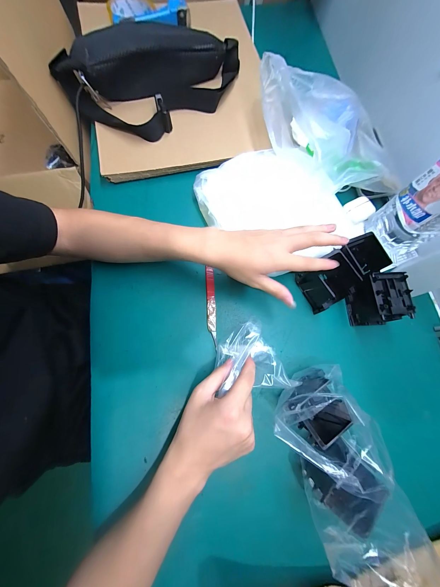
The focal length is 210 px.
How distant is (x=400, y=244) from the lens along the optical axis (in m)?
0.365

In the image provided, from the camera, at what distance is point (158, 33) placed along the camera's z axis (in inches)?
15.33

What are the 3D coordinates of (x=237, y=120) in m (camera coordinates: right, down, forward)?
(0.037, -0.365, 0.447)

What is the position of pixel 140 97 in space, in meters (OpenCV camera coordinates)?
(-0.163, -0.401, 0.435)

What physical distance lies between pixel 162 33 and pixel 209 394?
0.624 m

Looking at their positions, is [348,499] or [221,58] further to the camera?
[221,58]

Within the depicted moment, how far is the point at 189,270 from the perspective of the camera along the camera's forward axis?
36.7 centimetres

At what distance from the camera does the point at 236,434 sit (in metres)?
0.218

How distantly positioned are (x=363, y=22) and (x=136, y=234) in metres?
0.779

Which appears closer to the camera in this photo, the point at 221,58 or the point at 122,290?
the point at 122,290

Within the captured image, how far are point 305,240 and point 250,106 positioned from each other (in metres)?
0.373

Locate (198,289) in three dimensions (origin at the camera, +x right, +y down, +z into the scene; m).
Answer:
(-0.037, -0.008, 0.369)

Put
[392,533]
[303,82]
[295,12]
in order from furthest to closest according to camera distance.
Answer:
1. [295,12]
2. [303,82]
3. [392,533]

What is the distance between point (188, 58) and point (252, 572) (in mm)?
821

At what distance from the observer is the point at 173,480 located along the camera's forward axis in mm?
225

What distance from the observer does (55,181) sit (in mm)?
405

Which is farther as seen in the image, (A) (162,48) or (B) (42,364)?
(A) (162,48)

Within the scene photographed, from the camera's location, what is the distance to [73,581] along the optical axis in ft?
0.731

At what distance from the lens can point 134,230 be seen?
30.1 cm

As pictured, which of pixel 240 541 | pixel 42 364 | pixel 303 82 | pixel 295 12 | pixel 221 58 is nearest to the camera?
pixel 240 541

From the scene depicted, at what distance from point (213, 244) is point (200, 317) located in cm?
13.5

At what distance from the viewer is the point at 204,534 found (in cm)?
28.4

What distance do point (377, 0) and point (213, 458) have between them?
961mm
